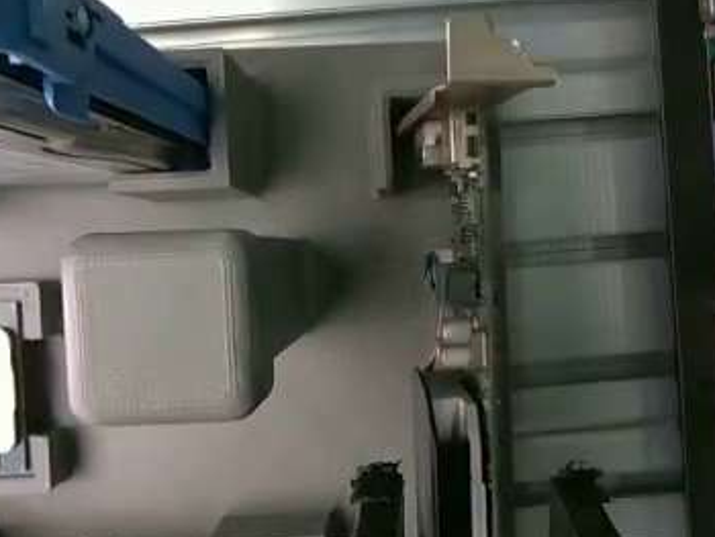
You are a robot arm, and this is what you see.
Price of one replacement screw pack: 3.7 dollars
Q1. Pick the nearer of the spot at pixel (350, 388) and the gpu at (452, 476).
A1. the gpu at (452, 476)

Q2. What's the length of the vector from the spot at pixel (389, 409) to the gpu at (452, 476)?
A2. roughly 7.6 cm

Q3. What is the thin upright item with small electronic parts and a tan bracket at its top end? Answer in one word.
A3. Card

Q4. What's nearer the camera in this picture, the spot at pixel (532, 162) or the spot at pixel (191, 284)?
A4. the spot at pixel (191, 284)

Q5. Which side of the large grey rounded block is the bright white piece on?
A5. The bright white piece is to the left of the large grey rounded block.

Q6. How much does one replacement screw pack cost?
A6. 3.7 dollars

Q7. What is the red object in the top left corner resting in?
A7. It's blue, not red; a grey holder.

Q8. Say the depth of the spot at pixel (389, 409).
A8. roughly 26.0 cm

